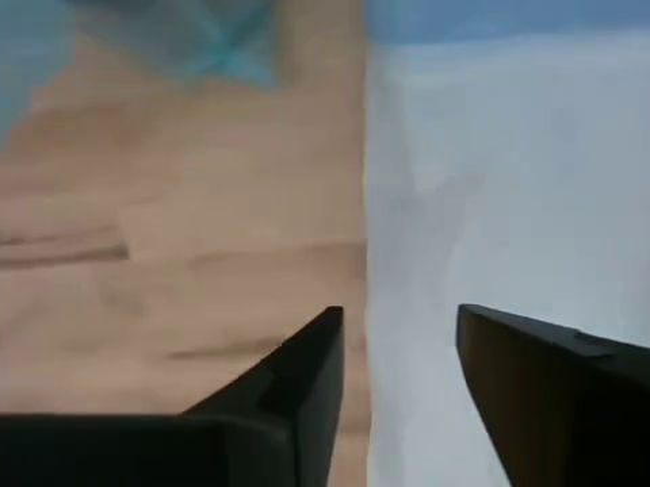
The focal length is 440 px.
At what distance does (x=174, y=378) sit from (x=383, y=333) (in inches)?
5.97

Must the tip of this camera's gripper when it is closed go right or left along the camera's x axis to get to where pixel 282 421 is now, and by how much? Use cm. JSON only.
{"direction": "left", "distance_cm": 2.4}

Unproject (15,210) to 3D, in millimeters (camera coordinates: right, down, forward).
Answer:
(-187, -20, 279)

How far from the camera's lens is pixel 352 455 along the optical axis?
0.948 feet

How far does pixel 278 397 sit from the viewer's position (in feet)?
0.204

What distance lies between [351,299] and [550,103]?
13.9 cm

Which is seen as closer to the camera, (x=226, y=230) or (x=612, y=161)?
(x=612, y=161)

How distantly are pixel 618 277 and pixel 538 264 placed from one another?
0.035 m

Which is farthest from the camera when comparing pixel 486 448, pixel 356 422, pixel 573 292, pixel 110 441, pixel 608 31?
pixel 356 422

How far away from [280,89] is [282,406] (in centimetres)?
18.1

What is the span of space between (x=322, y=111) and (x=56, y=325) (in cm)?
23.7

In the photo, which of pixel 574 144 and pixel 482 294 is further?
pixel 482 294

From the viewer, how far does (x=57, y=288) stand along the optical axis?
29.6 cm

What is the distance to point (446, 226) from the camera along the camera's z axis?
20.2 cm

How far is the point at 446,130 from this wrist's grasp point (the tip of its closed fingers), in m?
0.110

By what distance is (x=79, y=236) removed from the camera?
0.275 metres

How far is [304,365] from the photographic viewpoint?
0.072 m

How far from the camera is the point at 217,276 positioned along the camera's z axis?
0.262 metres

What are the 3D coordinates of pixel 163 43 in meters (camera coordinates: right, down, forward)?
(-0.078, -0.097, 0.218)

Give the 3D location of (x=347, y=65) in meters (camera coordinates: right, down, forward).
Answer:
(0.010, -0.081, 0.200)

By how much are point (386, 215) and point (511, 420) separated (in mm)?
151

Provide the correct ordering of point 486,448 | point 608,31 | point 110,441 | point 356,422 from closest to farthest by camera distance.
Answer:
point 110,441 < point 608,31 < point 486,448 < point 356,422

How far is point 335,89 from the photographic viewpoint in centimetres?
20.6

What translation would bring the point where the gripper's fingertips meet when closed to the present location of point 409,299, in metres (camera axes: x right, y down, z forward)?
(0.025, 0.010, 0.115)

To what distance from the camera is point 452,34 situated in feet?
0.578

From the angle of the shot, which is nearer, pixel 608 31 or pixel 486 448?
pixel 608 31

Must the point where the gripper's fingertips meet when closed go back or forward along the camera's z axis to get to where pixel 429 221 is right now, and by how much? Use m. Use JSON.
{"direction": "forward", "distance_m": 0.097}
